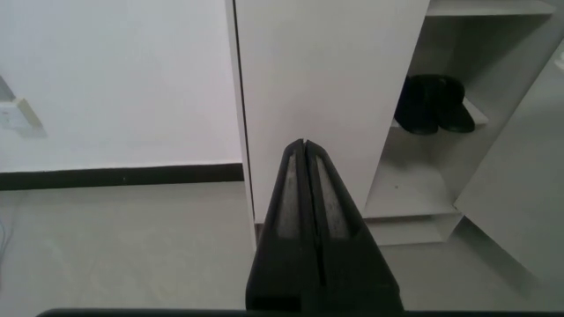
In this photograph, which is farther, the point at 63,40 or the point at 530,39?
the point at 63,40

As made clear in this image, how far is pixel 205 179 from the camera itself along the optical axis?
877 mm

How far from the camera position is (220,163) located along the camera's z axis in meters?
0.847

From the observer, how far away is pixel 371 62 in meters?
0.398

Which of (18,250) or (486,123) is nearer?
(486,123)

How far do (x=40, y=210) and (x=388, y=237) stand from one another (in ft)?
3.160

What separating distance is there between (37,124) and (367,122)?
797mm

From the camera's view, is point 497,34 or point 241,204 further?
point 241,204

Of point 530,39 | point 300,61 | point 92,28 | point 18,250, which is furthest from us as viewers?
point 18,250

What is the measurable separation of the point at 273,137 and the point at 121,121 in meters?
0.485

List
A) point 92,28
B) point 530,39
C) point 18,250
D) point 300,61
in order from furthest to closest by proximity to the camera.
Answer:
point 18,250, point 92,28, point 530,39, point 300,61

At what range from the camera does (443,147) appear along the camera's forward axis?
0.717 meters

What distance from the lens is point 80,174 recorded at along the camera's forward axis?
2.730 feet

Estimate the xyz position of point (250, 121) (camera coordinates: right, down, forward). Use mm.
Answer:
(-47, -63, 439)

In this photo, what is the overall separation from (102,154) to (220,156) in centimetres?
32.6

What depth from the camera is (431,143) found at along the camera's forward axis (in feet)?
2.528

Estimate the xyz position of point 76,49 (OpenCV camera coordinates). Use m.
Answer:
(-0.440, -0.242, 0.613)

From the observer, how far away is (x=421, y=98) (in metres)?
0.593

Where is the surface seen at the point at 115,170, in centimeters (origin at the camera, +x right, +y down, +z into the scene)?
(-47.9, 2.3, 83.0)

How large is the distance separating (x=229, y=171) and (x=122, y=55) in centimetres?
40.2

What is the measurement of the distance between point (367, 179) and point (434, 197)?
247 mm

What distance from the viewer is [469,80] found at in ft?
2.040

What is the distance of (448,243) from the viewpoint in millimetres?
760
